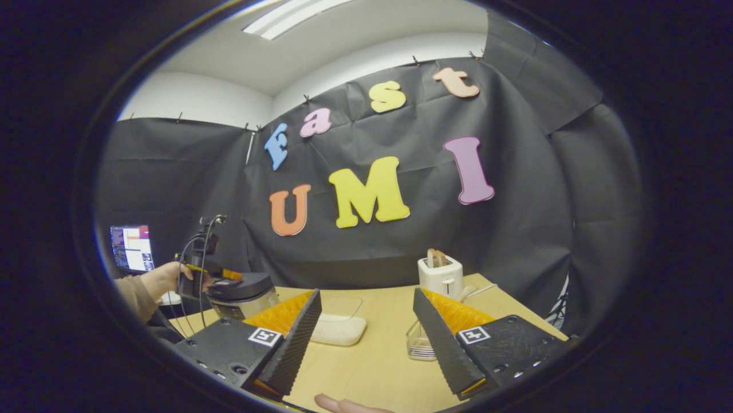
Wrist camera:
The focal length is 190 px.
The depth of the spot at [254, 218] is 42.9 inches.
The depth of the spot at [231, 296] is 15.9 inches.
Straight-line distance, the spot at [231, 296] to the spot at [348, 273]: 21.8 inches.
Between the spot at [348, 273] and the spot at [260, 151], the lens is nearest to the spot at [348, 273].
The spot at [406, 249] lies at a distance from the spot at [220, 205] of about 45.8 inches.
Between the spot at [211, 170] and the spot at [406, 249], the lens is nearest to the spot at [406, 249].
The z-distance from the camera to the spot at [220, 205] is 38.5 inches.
